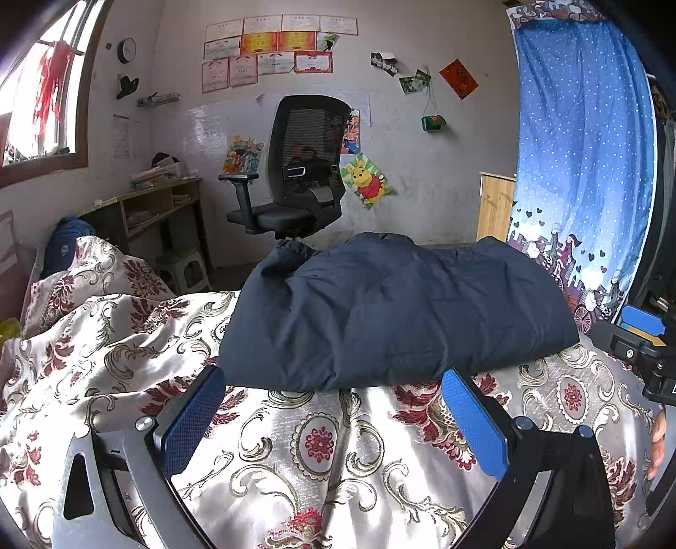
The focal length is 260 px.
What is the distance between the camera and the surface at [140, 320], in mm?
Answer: About 432 mm from the camera.
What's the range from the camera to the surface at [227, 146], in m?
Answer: Somewhere near 1.494 m.
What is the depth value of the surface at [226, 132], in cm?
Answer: Close to 144.2 cm.
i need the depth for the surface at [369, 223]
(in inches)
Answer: 78.9 in.
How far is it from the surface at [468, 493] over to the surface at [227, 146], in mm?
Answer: Somewhere around 2003 mm.
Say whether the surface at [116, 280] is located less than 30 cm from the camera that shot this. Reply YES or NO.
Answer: NO
